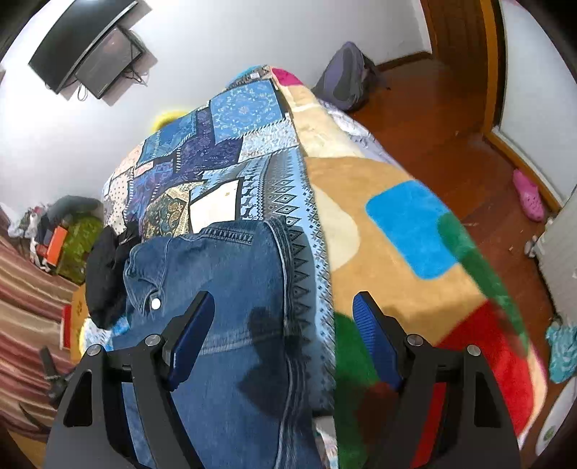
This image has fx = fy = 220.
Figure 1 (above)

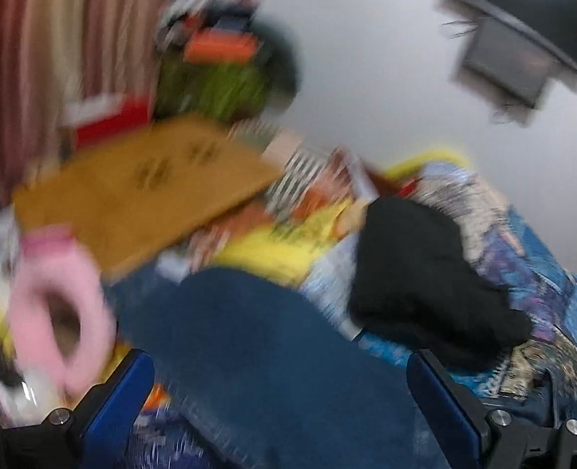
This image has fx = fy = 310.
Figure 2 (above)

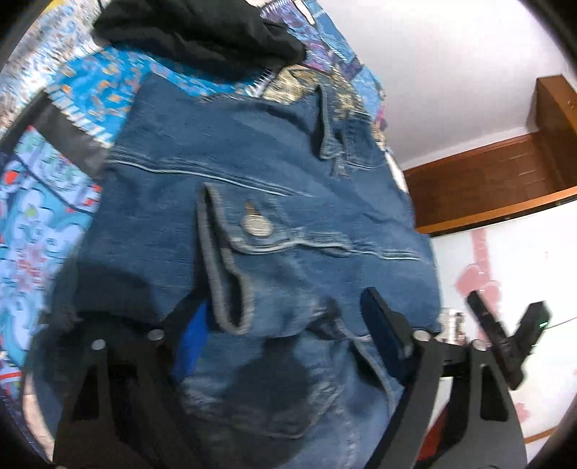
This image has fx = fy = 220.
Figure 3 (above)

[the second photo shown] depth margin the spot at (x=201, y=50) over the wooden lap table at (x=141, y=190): 55 centimeters
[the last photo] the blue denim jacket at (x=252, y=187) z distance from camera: 17 centimeters
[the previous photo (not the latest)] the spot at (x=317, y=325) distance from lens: 27 centimeters
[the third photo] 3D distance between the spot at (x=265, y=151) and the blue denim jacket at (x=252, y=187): 5 centimeters
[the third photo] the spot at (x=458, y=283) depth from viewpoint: 101 centimeters
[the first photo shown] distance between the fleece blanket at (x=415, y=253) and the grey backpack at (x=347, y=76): 126 centimeters
